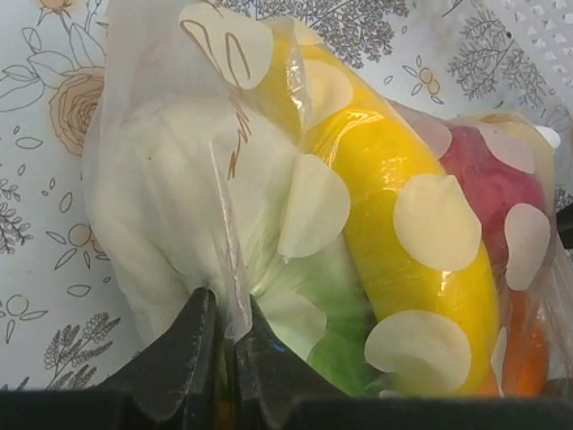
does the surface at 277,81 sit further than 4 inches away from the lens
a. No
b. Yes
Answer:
b. Yes
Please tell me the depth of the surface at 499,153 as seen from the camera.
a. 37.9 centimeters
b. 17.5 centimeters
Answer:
b. 17.5 centimeters
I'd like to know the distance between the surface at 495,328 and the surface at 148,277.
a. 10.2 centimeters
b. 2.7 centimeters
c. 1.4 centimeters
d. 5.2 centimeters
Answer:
a. 10.2 centimeters
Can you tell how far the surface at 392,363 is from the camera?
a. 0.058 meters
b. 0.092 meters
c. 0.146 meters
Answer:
c. 0.146 meters
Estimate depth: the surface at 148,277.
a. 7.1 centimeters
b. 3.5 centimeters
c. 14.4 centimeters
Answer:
c. 14.4 centimeters
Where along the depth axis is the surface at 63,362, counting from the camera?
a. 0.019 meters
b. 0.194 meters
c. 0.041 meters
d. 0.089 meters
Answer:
b. 0.194 meters
